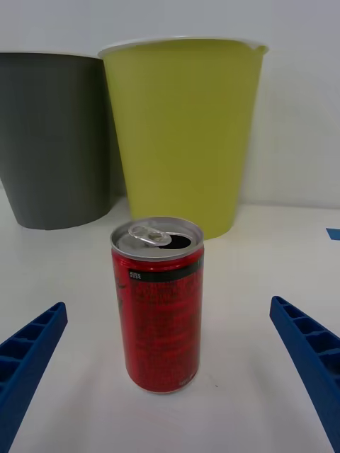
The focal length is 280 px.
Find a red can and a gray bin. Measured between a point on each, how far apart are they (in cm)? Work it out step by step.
Red can: pixel (157, 304), depth ≈ 14.3 cm
Gray bin: pixel (52, 137), depth ≈ 35.8 cm
Difference across the image ≈ 21.2 cm
Depth difference = 35.8 - 14.3 = 21.5 cm
Distance = √(difference across the image² + depth difference²) = √(21.2² + 21.5²) = 30.2 cm
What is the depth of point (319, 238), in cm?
37.4
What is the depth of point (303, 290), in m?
0.273
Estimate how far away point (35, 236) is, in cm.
39.8
